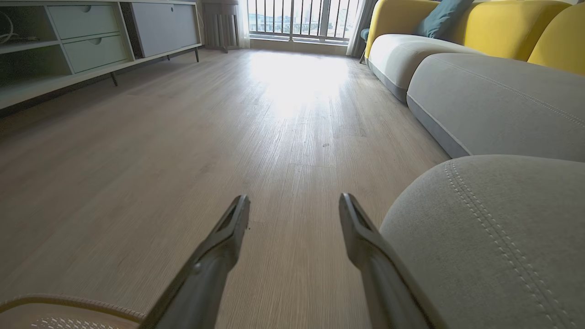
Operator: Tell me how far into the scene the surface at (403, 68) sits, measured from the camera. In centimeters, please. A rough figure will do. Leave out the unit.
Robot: 131
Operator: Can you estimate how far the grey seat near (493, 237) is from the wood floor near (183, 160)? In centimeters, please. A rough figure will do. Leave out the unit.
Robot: 84
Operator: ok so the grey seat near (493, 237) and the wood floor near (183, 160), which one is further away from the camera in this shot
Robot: wood floor
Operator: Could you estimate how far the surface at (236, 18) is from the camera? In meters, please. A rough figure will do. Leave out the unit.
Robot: 2.58
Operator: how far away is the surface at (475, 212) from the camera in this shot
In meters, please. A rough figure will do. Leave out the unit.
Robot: 0.21
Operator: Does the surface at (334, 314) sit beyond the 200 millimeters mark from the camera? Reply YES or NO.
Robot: YES
